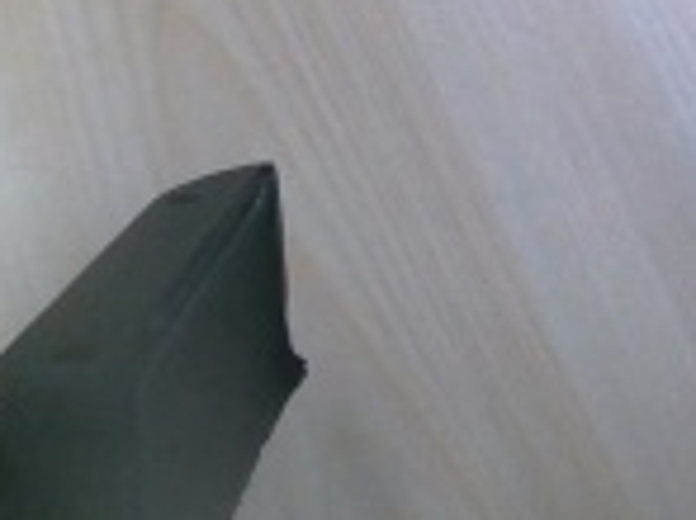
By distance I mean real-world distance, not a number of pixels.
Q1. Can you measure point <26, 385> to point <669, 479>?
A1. roughly 106 mm

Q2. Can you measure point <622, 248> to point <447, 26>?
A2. roughly 47 mm

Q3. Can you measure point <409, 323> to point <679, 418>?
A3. roughly 44 mm

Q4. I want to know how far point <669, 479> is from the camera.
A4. roughly 150 mm

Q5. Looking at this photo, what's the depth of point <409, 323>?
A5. roughly 165 mm

